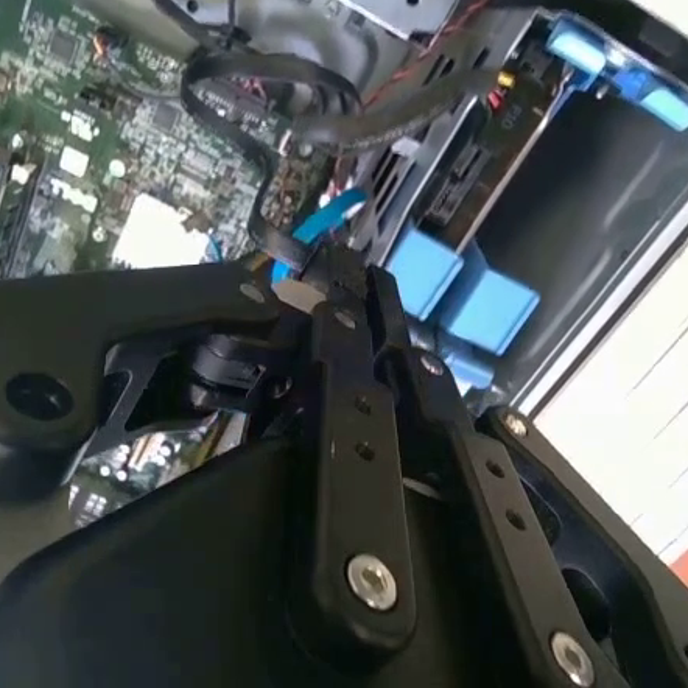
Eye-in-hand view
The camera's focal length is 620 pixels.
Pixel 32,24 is 0.0 cm above the tabletop.
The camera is 33.6 cm above the tabletop.
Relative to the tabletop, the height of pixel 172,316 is 25.2 cm.
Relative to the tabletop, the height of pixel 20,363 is 27.4 cm.
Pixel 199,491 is 28.0 cm above the tabletop.
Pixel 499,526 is 27.9 cm above the tabletop.
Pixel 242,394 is 24.4 cm above the tabletop.
